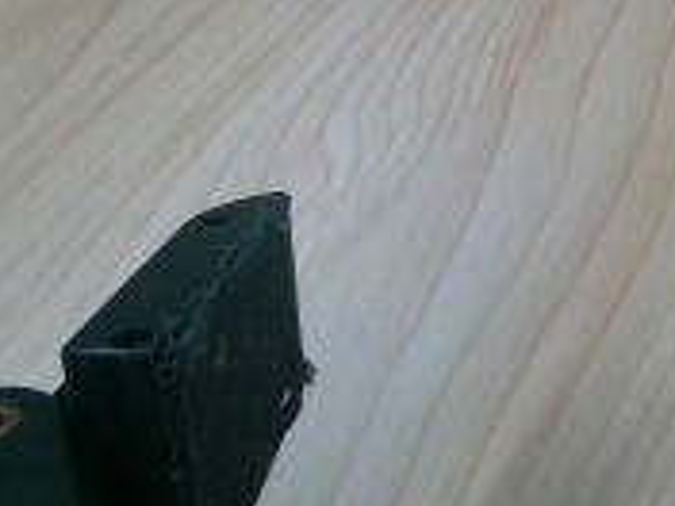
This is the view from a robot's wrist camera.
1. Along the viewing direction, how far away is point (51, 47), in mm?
Roughly 223 mm.
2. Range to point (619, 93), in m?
The camera is 0.198 m from point (619, 93).
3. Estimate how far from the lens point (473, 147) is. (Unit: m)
Its depth is about 0.193 m.
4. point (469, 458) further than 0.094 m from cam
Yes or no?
Yes
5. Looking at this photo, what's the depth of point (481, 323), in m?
Point (481, 323) sits about 0.169 m away.
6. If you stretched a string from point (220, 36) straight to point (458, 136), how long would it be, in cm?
About 6.7 cm apart.
